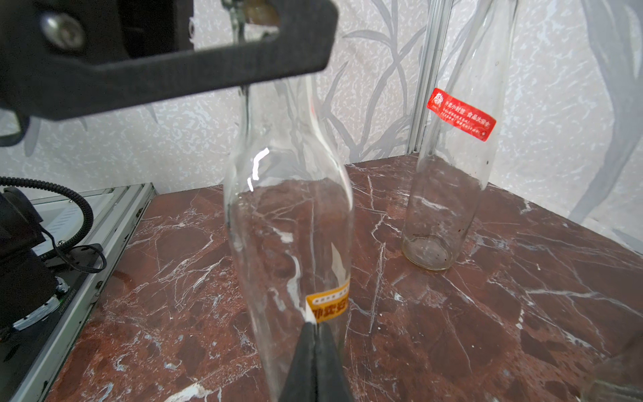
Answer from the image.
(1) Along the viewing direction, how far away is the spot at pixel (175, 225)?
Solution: 393 mm
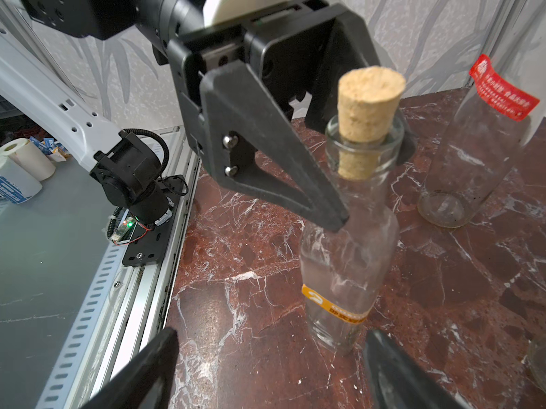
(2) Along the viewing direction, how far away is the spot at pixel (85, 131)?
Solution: 302 mm
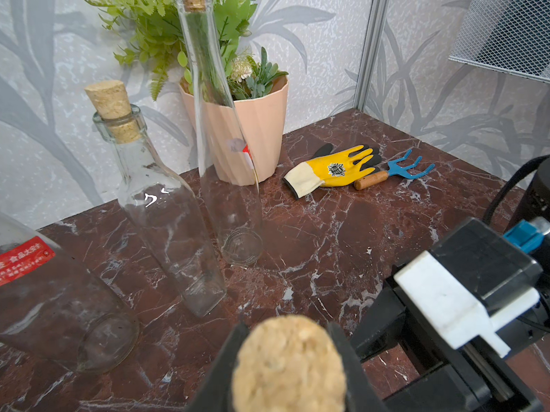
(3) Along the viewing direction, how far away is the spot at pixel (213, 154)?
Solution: 255 mm
